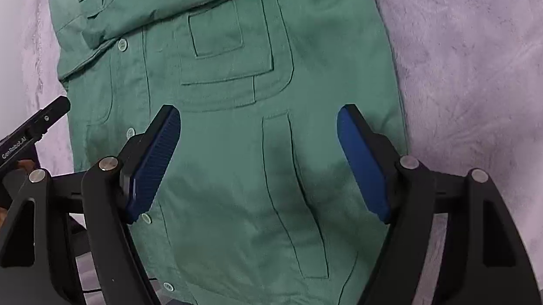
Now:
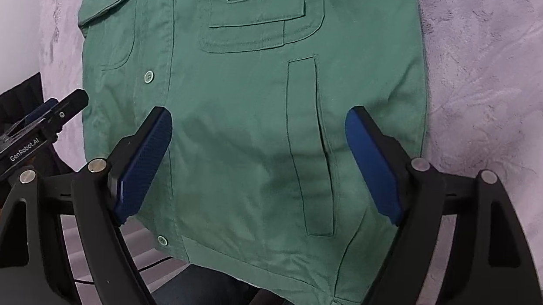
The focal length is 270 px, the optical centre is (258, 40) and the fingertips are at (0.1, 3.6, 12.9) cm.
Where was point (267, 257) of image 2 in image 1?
[268, 299]
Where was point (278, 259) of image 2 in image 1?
[279, 300]
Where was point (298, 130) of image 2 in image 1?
[279, 188]
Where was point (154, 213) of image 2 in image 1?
[156, 261]
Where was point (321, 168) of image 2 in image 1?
[307, 220]
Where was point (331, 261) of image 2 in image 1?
[329, 300]
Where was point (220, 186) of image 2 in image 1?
[213, 238]
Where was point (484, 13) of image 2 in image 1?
[465, 47]
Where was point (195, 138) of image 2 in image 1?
[181, 196]
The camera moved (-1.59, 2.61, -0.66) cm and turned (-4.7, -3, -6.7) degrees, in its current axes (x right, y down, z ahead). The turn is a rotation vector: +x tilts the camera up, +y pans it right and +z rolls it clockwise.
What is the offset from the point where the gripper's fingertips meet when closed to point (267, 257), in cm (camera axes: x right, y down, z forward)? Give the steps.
Same point in image 1: (268, 299)
Lens distortion: too large to triangulate
Depth by eye ≈ 17.9 cm
Right of the camera ≈ 0.8 cm
Down from the camera ≈ 19.0 cm
Offset = (right, down, depth) - fingertips = (0.8, 19.0, 17.9) - (0.1, 3.6, 12.9) = (0.7, 15.4, 5.0) cm
Would closing now pinch that exact spot? no
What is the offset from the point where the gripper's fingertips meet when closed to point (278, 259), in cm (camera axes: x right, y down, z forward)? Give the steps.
Same point in image 1: (279, 300)
Lens distortion: too large to triangulate
Depth by eye ≈ 17.4 cm
Right of the camera ≈ 1.7 cm
Down from the camera ≈ 18.8 cm
Offset = (right, down, depth) - fingertips = (1.7, 18.8, 17.4) - (0.1, 3.6, 12.9) = (1.6, 15.2, 4.5) cm
Would closing now pinch that exact spot? no
